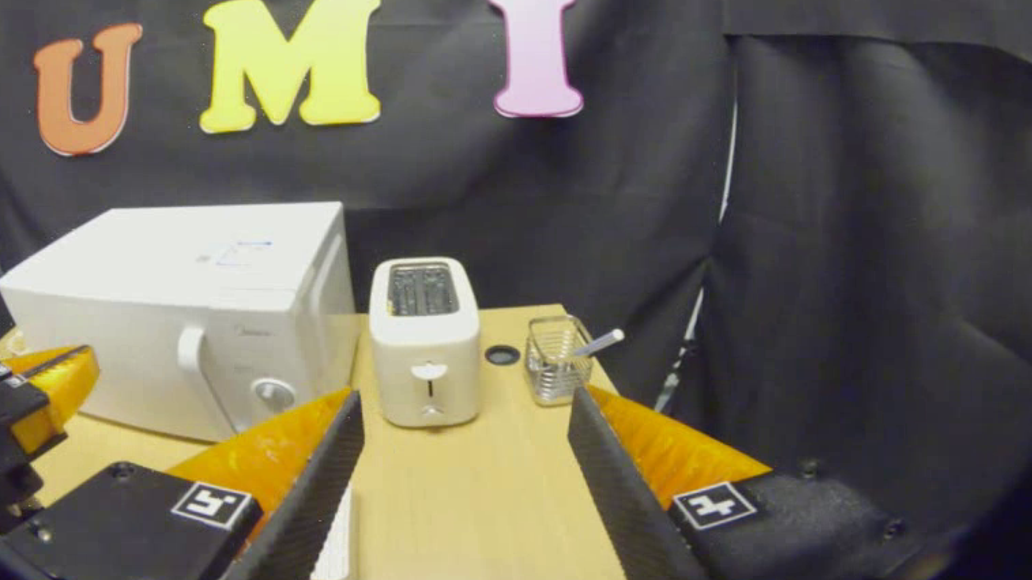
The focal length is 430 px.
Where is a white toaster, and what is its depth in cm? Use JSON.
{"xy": [421, 289], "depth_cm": 53.9}
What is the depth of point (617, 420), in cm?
11.5
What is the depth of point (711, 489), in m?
0.065
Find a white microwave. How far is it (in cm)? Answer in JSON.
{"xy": [203, 289], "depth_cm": 34.7}
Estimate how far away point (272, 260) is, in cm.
41.5
